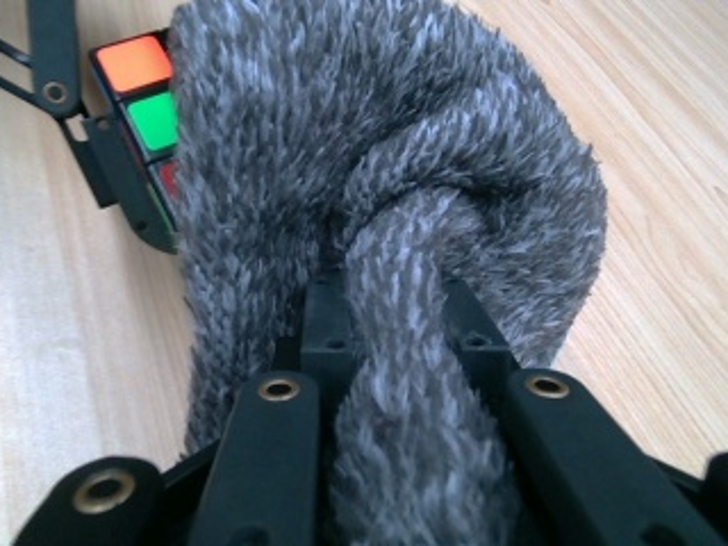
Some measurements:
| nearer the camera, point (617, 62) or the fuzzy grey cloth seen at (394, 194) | fuzzy grey cloth seen at (394, 194) |
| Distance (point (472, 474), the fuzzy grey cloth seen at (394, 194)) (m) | 0.051 |
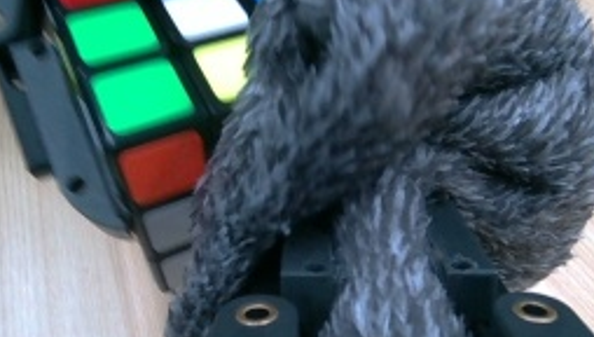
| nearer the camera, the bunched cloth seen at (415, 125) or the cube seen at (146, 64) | bunched cloth |
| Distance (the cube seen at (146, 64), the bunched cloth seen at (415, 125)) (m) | 0.052 |
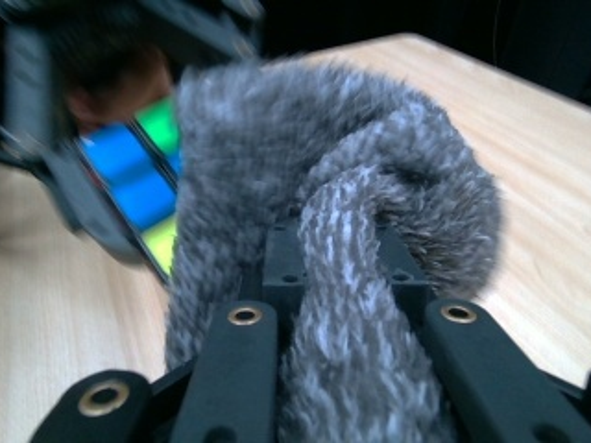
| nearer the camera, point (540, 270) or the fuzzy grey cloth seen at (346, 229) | fuzzy grey cloth seen at (346, 229) |
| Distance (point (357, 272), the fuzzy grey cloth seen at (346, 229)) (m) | 0.011 |
